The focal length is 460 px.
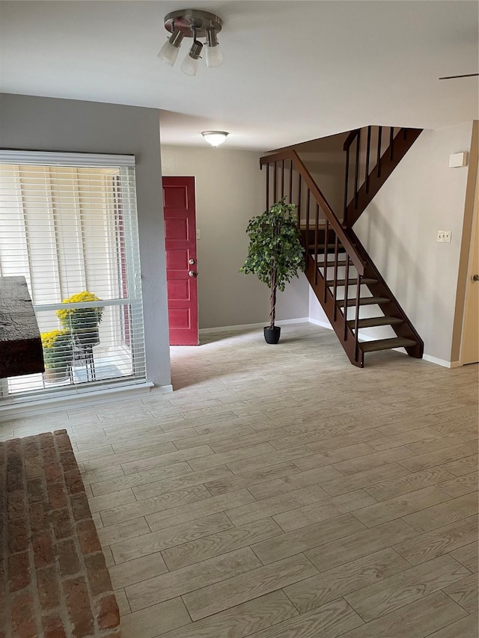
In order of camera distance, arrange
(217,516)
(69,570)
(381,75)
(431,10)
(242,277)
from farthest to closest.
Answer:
(242,277)
(381,75)
(217,516)
(431,10)
(69,570)

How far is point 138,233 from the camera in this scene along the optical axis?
3678 millimetres

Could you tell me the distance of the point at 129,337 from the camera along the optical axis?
395 centimetres

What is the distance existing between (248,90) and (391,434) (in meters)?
2.54

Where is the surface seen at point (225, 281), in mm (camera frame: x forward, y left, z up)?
(6172, 184, 499)

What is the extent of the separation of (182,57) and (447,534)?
274 cm

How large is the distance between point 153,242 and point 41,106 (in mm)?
1215

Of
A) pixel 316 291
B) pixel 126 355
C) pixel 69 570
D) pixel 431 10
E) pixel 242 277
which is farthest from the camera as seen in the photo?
pixel 242 277

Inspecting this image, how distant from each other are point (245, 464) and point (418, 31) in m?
2.45

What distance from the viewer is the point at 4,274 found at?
337 centimetres

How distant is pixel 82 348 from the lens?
374 cm

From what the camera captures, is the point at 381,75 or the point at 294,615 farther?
the point at 381,75

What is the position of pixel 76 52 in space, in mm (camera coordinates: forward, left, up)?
(2348, 825, 1350)

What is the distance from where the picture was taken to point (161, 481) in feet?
8.73

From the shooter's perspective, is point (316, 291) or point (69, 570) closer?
point (69, 570)

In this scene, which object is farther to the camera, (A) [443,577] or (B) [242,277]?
(B) [242,277]

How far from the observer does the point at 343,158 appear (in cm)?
646

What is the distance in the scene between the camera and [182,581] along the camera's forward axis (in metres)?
1.92

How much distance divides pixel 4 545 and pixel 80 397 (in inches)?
82.6

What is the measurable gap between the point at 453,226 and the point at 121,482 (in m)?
3.70

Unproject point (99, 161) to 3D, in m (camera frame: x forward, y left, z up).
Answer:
(3.43, 1.04, 1.17)

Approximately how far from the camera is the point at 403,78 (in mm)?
2838

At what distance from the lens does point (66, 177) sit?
355 cm
